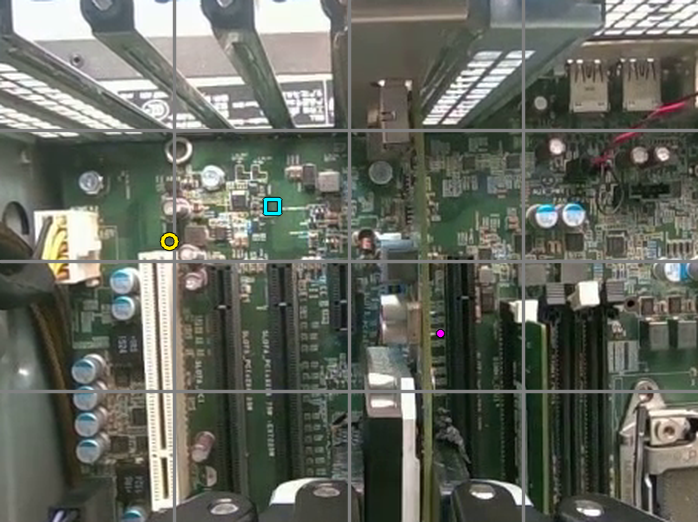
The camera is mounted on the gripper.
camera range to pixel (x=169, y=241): 21.1 cm.
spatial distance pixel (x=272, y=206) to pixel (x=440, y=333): 7.4 cm.
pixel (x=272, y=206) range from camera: 21.2 cm.
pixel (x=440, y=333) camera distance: 21.2 cm.
